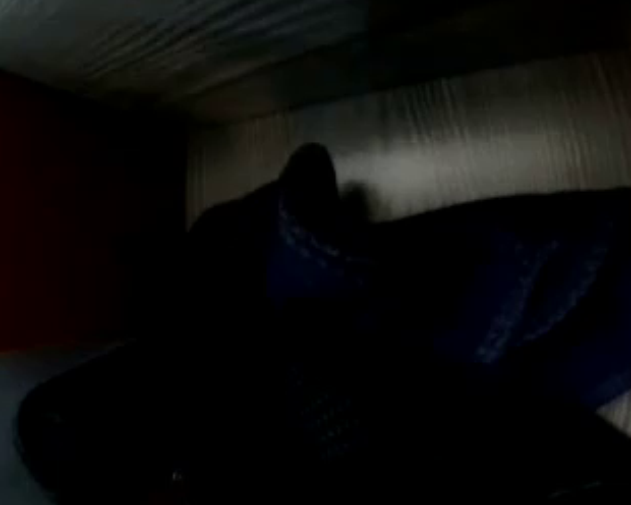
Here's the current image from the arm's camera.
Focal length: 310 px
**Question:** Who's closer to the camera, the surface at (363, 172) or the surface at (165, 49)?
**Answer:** The surface at (165, 49).

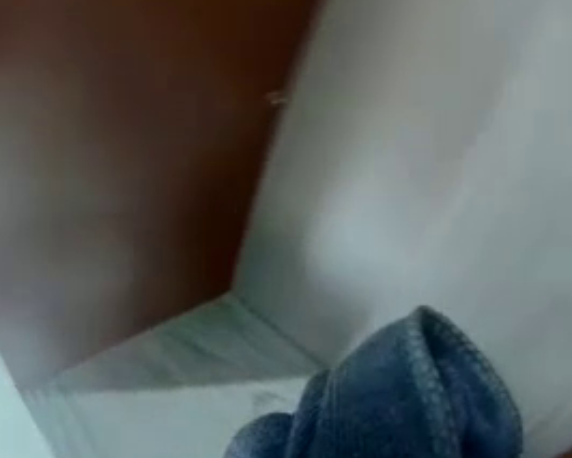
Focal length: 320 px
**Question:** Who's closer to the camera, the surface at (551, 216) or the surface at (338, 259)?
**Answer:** The surface at (551, 216).

